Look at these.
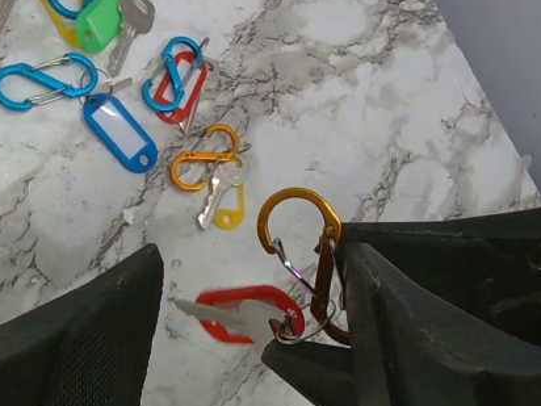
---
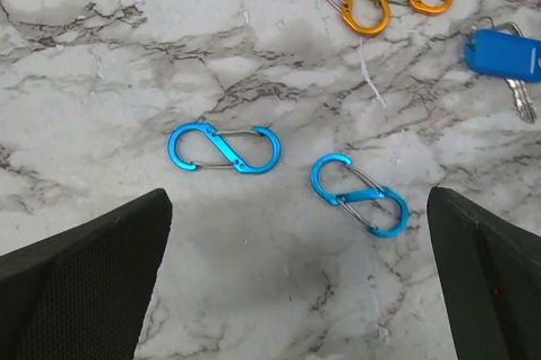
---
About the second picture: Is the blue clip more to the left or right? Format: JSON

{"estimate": "right"}

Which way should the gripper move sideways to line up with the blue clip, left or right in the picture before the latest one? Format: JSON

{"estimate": "left"}

